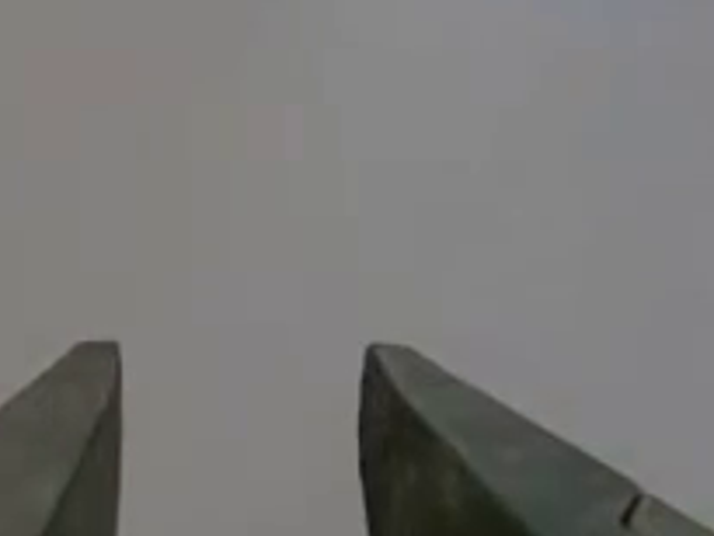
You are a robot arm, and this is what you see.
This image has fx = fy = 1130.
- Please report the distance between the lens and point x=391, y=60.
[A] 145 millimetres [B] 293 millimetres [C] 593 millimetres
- B
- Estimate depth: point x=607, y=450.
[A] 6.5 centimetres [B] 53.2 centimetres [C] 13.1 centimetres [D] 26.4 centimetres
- D
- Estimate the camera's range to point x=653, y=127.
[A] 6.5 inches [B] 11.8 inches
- B
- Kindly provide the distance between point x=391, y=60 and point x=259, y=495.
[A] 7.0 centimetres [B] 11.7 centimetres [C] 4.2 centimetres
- B
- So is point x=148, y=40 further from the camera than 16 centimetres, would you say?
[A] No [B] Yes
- B
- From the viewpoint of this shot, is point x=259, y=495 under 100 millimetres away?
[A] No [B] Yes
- A
